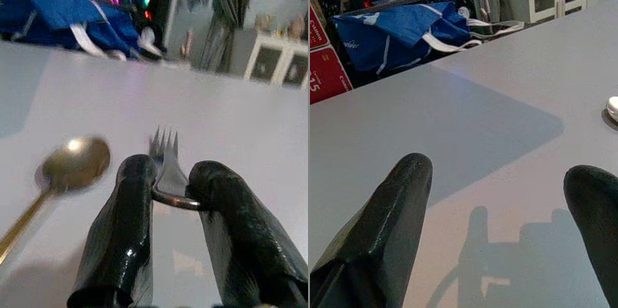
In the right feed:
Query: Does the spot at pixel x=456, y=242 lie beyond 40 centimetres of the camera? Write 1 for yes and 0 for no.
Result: 0
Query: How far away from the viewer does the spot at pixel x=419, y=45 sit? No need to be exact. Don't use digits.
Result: Seventy centimetres.
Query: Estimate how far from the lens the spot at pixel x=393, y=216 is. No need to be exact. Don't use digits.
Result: Seven centimetres.
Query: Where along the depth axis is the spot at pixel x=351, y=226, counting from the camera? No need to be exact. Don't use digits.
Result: Seven centimetres.
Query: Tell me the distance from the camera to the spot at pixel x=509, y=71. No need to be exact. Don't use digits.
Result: Forty-seven centimetres.
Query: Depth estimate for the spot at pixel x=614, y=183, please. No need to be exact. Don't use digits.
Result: Seven centimetres.
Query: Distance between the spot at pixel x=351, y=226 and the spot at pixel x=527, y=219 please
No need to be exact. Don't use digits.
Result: Sixteen centimetres.
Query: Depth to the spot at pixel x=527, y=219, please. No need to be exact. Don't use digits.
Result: Twenty centimetres.
